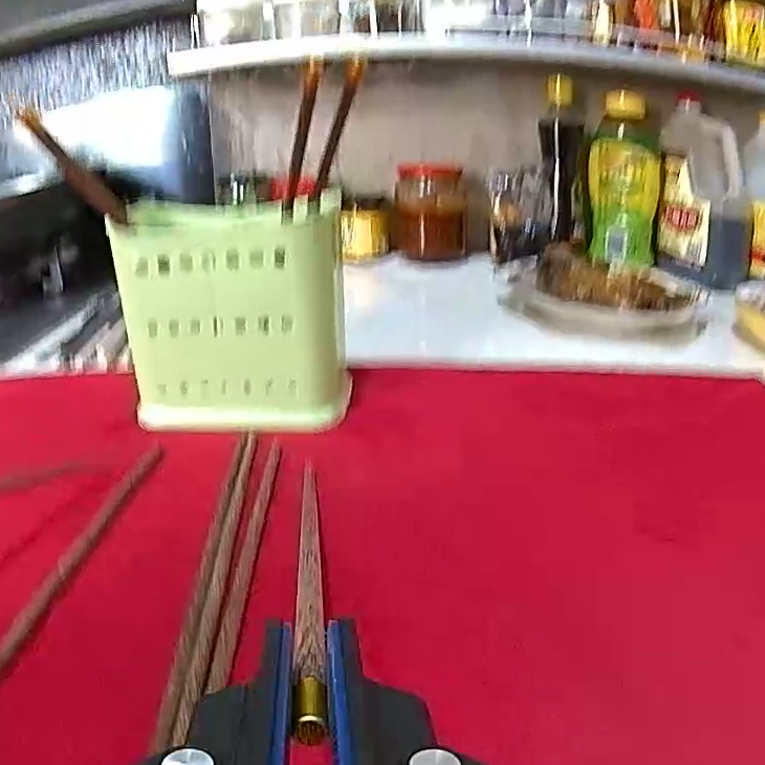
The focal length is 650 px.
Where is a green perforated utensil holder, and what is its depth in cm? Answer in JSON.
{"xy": [231, 294], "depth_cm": 37.4}
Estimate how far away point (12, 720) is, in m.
0.22
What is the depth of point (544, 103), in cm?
71.7
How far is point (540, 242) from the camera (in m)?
0.76
